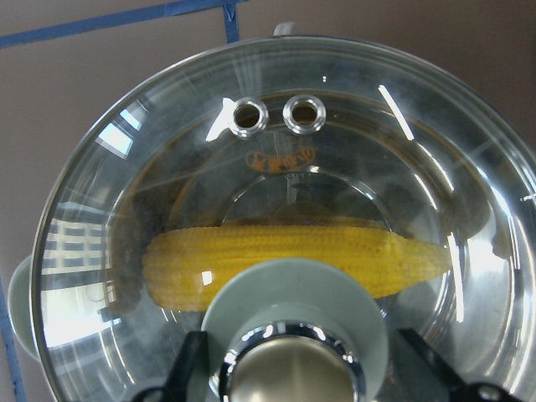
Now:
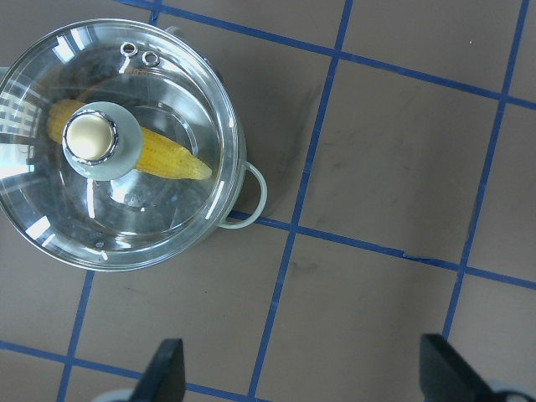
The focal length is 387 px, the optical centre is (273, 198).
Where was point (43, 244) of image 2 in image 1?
out of view
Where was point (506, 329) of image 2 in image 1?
out of view
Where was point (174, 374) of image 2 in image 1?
on the gripper
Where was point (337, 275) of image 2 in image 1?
out of view
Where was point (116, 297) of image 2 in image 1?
out of view
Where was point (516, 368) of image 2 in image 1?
out of view
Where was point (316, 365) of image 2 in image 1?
out of view
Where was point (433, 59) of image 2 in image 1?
out of view
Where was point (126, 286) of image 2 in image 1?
out of view
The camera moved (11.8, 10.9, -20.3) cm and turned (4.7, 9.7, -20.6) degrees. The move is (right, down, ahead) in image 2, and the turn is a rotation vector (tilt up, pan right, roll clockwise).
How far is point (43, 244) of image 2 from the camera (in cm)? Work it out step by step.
In image 1: out of view, so can't triangulate
Estimated depth ≈ 37.1 cm
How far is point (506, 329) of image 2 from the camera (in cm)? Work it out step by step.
In image 1: out of view, so can't triangulate
Estimated depth ≈ 53.0 cm
